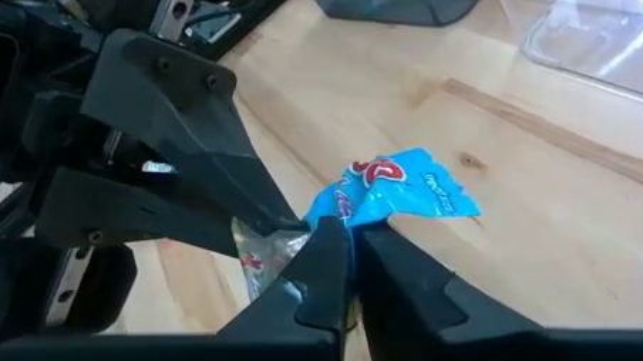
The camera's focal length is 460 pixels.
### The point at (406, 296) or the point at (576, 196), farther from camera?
the point at (576, 196)

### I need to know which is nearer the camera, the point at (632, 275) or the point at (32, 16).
the point at (32, 16)

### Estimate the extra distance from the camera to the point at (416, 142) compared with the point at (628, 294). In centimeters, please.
11.6 centimetres

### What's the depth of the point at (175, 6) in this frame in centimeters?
16.4 centimetres

